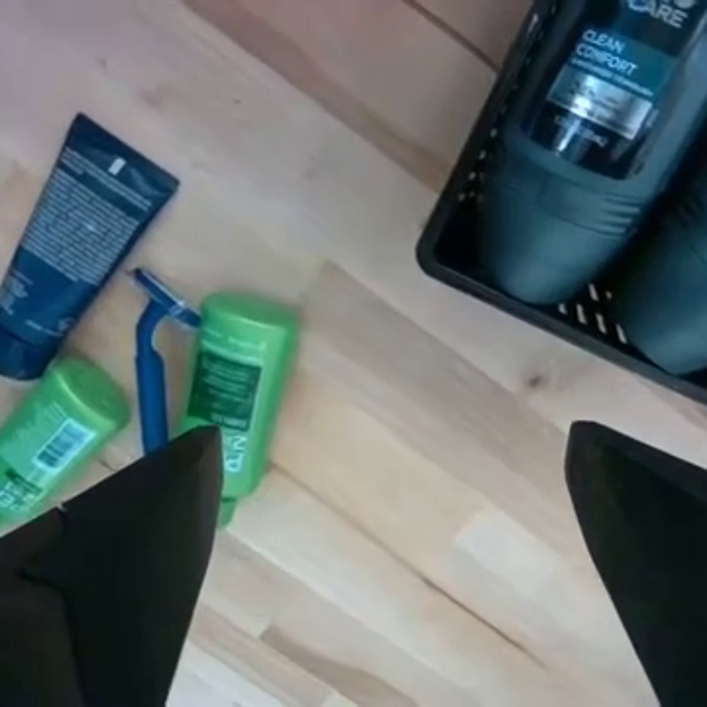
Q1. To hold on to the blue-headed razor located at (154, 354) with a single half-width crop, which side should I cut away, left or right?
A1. right

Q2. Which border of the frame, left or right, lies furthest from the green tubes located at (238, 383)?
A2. right

